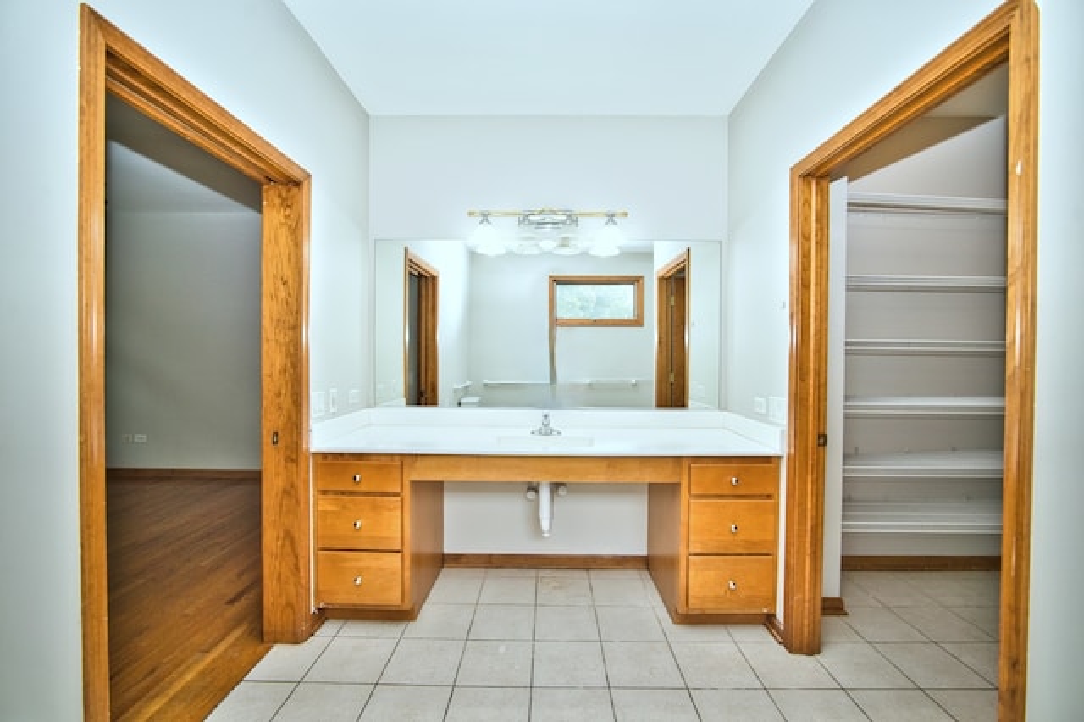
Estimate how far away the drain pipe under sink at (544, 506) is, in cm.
260.2
